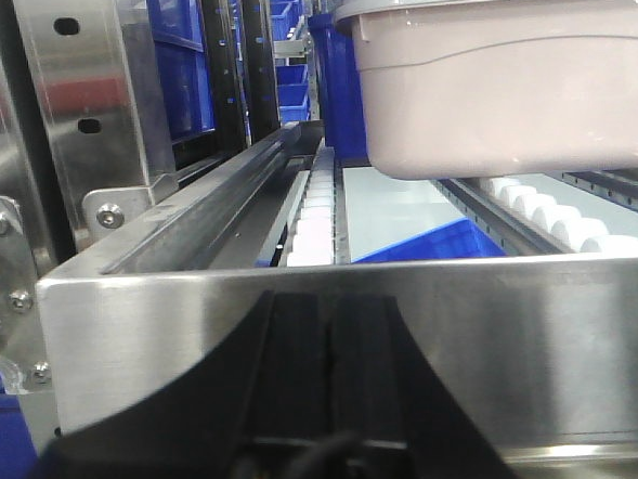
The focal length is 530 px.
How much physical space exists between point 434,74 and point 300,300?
0.322m

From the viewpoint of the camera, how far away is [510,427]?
0.604 ft

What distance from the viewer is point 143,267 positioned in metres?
0.230

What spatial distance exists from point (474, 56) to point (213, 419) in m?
0.367

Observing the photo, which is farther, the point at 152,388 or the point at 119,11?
the point at 119,11

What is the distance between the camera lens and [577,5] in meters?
0.359

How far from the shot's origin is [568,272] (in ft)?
0.573

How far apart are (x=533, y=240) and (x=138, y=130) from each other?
26.1 cm

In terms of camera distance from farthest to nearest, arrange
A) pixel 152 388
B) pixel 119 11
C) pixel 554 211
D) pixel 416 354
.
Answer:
1. pixel 554 211
2. pixel 119 11
3. pixel 152 388
4. pixel 416 354

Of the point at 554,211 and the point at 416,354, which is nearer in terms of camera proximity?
the point at 416,354

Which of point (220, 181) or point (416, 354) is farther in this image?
point (220, 181)

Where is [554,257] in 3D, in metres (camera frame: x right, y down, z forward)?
(0.076, 0.006, 0.176)

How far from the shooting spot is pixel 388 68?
1.313ft

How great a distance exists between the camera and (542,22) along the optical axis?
366mm

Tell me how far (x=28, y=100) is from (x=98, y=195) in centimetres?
6.3

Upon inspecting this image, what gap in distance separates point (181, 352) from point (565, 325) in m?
0.125

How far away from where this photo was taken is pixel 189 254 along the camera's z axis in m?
0.306

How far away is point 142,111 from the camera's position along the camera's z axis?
0.922 feet

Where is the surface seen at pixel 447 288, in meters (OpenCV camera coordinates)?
(0.042, 0.016, 0.177)

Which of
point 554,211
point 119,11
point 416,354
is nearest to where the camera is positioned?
point 416,354

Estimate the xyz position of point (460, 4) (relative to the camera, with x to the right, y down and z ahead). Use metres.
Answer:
(0.096, -0.159, 0.359)

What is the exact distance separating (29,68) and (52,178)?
59 mm

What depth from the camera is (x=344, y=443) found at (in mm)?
68
